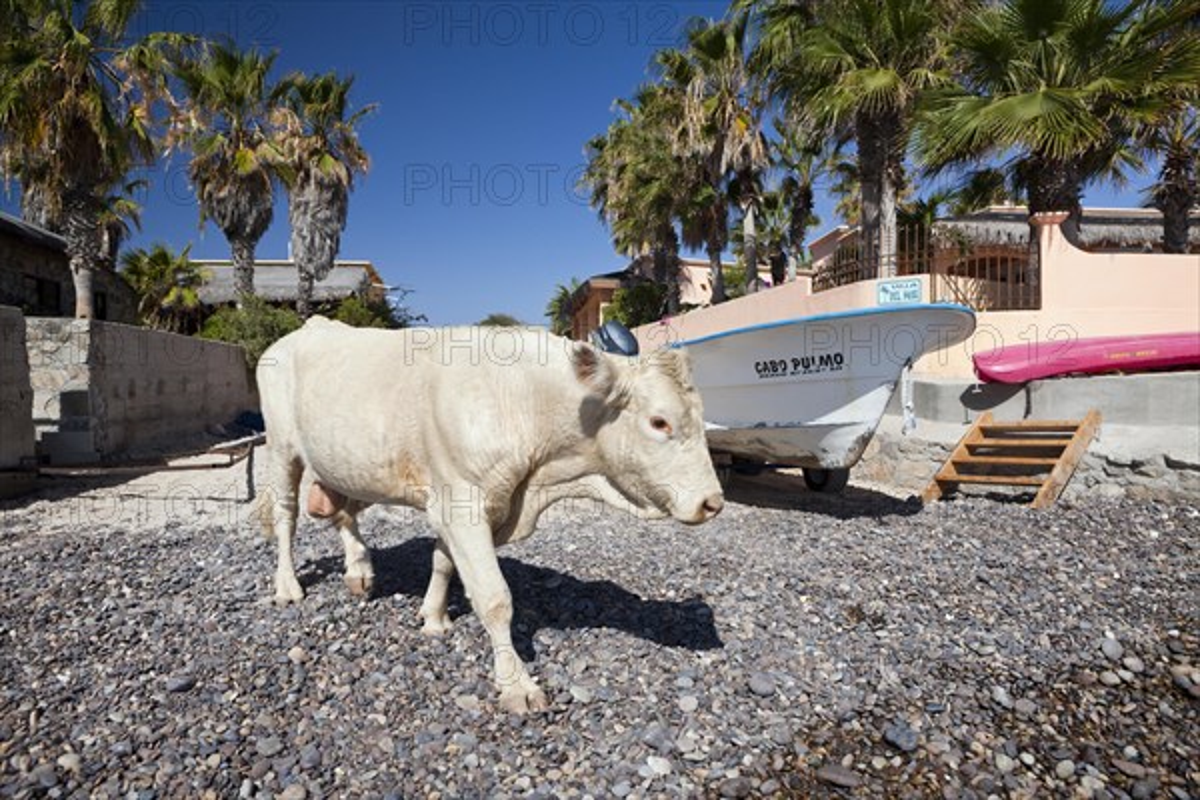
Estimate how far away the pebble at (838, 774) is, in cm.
254.4
